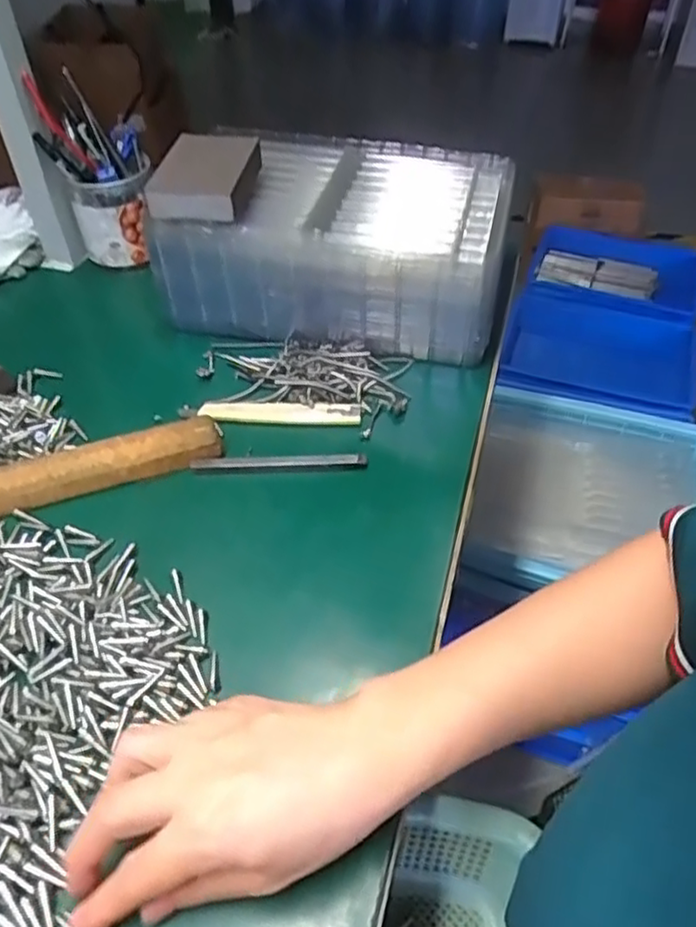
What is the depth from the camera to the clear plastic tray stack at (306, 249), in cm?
60.9
